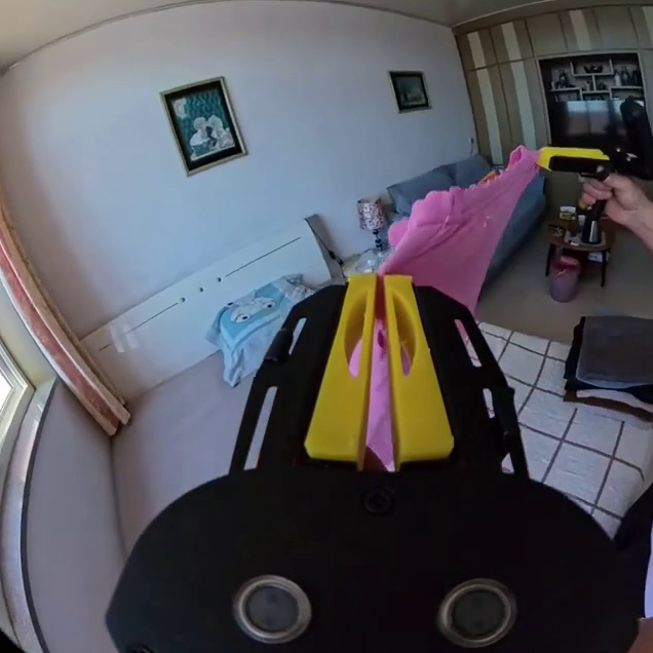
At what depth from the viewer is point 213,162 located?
206.0 cm

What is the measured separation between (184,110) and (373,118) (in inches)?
78.07

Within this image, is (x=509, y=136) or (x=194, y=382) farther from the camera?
(x=509, y=136)

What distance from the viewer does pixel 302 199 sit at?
8.423 feet

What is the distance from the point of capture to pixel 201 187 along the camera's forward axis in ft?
6.870

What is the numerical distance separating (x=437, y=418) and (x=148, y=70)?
284.4 centimetres

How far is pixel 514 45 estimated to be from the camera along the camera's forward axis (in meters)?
2.290

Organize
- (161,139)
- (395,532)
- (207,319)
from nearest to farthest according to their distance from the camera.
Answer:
(395,532), (161,139), (207,319)

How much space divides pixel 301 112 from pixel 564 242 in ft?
9.920

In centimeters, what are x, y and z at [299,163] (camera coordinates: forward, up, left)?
(241.9, 150.1, 29.1)

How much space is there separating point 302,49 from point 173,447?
3.472 m

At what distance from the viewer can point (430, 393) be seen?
0.245ft

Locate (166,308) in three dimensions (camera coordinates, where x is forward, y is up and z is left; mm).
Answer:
(2253, 111, 1348)

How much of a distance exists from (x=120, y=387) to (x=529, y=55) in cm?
653.4

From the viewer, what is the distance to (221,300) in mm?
2457

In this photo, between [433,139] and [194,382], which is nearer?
[194,382]

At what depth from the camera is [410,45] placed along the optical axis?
7.962 ft

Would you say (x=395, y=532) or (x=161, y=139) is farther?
(x=161, y=139)

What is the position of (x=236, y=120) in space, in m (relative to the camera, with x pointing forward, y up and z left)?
(1.992, 1.693, 0.826)

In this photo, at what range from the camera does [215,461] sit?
1509 millimetres

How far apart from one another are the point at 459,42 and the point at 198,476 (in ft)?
20.460

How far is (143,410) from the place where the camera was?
6.868 feet

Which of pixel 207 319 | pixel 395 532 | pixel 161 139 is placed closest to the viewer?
pixel 395 532
